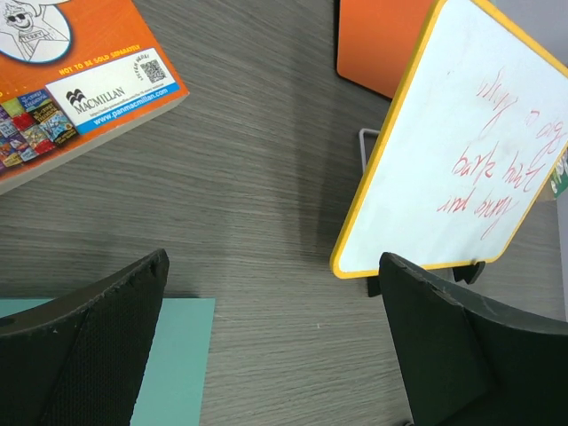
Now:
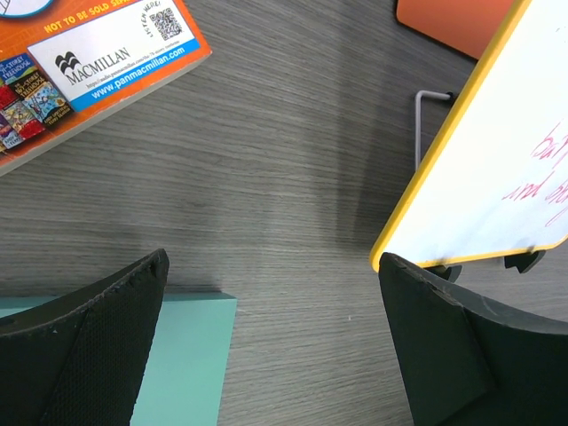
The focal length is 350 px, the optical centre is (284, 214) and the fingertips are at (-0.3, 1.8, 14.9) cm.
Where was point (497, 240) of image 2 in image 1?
[440, 251]
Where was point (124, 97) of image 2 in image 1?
[119, 124]
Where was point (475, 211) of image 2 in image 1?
[415, 221]
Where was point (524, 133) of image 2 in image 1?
[442, 153]
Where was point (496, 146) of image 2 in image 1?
[422, 163]
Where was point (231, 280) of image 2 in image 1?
[208, 287]
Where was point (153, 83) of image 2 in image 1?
[142, 115]
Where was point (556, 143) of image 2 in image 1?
[470, 162]
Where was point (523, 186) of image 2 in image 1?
[452, 200]
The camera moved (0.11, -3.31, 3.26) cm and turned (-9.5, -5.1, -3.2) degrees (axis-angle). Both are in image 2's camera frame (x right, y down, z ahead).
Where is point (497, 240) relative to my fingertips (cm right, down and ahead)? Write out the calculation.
Same point in image 1: (440, 251)
Lens distortion: small
Without the rotation = (440, 251) rotated by (9.5, 5.1, 3.2) degrees = (477, 203)
Parallax in y = 203 − 240 = -37 px
Pixels from centre = 203 − 214 = -11 px
Depth = (focal length × move down − pixels from centre × move ahead) / parallax = (350 × (-3.31) − (-11) × 3.26) / (-37) = (-1158.5 − (-35.86)) / (-37) = -1122.64 / (-37) = 30.3 cm
Right of the camera ≈ 18.6 cm
Down from the camera ≈ 2.3 cm
Offset = (right, down, depth) − fingertips = (18.6, 2.3, 30.3) − (-0.3, 1.8, 14.9) = (18.9, 0.5, 15.4) cm
If I closed now, would that point be between the fingertips? no
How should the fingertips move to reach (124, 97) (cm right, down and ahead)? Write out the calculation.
Same point in image 1: (119, 124)
Lens distortion: small
Without the rotation = (119, 124) rotated by (9.5, 5.1, 3.2) degrees = (154, 55)
Parallax in y = 55 − 97 = -42 px
Pixels from centre = 55 − 214 = -159 px
Depth = (focal length × move down − pixels from centre × move ahead) / parallax = (350 × (-3.31) − (-159) × 3.26) / (-42) = (-1158.5 − (-518.34)) / (-42) = -640.16 / (-42) = 15.2 cm
Right of the camera = (x − centre x) × depth / focal length = (124 − 284) × 15.2 / 350 = -6.9 cm
Down from the camera = (y − centre y) × depth / focal length = (97 − 214) × 15.2 / 350 = -5.1 cm
Offset = (right, down, depth) − fingertips = (-6.9, -5.1, 15.2) − (-0.3, 1.8, 14.9) = (-6.6, -6.9, 0.3) cm
If I closed now, would that point be between the fingertips? no
